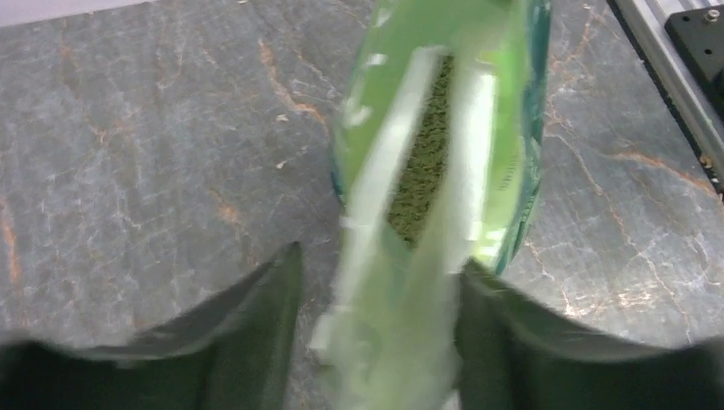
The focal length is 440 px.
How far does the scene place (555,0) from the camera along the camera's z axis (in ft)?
1.360

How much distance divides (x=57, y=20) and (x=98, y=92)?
12.5cm

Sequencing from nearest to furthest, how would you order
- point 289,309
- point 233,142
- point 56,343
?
point 289,309
point 56,343
point 233,142

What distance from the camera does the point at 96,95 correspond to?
41.9 centimetres

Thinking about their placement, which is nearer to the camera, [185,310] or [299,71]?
[185,310]

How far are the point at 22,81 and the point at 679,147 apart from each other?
0.596 m

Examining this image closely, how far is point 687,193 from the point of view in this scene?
0.320m

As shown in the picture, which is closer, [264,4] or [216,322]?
[216,322]

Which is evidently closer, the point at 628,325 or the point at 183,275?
the point at 628,325

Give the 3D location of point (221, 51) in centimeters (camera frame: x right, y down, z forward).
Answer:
(-13.5, -14.9, 42.7)

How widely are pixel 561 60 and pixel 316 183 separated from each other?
0.243 meters

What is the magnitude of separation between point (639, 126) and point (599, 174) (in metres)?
0.061

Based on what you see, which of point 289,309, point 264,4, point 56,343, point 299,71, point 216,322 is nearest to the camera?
point 216,322

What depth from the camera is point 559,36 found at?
0.395 meters

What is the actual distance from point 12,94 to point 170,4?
6.84 inches

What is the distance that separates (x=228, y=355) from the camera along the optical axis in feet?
0.236

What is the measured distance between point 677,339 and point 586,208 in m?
0.103

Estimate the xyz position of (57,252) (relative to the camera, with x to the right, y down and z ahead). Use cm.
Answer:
(-23.8, 3.7, 35.1)

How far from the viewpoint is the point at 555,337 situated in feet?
0.239

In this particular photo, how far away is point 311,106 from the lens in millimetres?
388

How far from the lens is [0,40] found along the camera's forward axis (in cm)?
46.5

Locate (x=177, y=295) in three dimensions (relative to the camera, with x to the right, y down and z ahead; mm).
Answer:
(-134, 66, 326)

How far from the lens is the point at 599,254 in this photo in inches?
12.08
